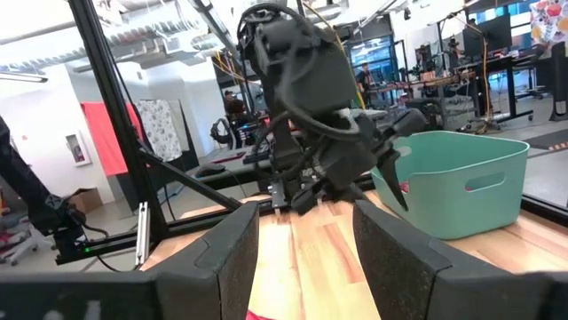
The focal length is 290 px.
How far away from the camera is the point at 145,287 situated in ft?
0.112

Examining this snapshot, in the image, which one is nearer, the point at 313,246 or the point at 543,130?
the point at 313,246

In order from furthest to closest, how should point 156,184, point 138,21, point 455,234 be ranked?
point 138,21
point 156,184
point 455,234

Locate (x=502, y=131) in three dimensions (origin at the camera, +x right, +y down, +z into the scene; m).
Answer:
(2.741, -0.368, 3.519)

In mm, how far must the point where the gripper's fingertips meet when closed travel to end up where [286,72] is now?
193

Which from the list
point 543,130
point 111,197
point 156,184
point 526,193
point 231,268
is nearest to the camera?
point 231,268

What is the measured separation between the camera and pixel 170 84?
493.2 centimetres

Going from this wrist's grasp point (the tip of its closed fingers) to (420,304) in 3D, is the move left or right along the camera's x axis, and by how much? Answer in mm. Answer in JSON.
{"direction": "right", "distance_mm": 21}

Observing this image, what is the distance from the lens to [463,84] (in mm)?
3816

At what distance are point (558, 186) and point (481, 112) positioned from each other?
6.556 feet

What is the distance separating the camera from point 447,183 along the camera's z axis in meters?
0.401

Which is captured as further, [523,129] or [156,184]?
[523,129]

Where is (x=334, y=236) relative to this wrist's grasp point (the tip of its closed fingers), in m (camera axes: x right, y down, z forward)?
(0.088, 0.122, 0.428)

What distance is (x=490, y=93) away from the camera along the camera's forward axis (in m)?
3.696

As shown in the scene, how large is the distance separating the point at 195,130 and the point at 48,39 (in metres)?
2.369

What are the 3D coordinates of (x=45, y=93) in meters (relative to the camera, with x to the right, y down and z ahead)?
(-3.479, -0.989, 4.192)

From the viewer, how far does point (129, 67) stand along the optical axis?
15.477 ft

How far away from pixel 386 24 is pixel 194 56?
332.7 centimetres

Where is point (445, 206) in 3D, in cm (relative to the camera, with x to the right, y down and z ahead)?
(24.0, 6.7, 41.6)

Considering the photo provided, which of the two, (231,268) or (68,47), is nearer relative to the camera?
(231,268)

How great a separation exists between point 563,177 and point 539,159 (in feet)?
1.644

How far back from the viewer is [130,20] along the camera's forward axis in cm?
402.0

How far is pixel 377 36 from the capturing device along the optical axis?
4.916 metres

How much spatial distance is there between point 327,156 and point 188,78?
5.140 m

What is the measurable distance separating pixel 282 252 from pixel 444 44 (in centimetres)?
454.5

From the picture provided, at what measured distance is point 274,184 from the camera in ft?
2.746

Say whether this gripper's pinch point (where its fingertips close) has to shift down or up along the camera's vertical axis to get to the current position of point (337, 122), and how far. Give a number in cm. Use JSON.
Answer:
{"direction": "up", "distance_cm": 5.8}
